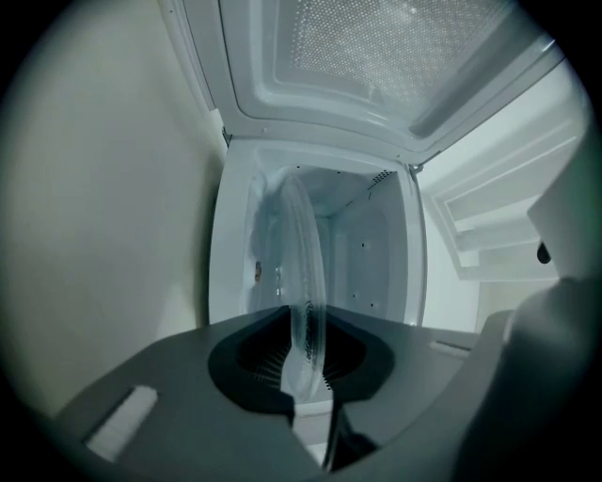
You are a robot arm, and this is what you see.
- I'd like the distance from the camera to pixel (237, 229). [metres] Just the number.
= 0.118
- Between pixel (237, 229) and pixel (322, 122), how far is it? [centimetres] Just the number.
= 12.0
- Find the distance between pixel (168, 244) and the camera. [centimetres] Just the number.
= 8.3
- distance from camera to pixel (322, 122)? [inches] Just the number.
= 4.1
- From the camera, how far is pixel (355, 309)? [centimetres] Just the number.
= 26.7
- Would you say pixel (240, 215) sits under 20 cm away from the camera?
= Yes
